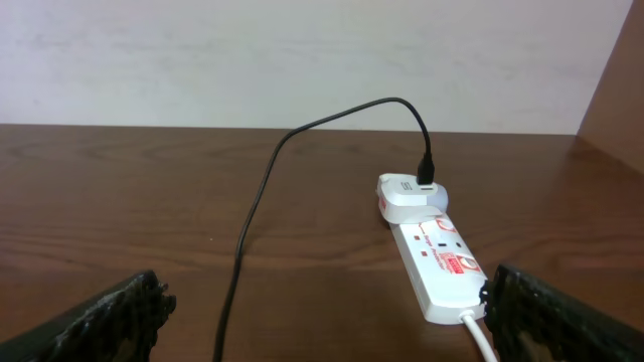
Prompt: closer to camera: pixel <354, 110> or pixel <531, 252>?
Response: pixel <531, 252>

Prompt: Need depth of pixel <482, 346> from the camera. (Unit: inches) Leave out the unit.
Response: 9.8

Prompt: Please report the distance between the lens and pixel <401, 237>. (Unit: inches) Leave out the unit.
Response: 13.4

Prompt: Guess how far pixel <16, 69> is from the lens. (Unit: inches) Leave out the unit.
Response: 21.4

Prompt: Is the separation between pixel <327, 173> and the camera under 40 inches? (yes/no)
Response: yes

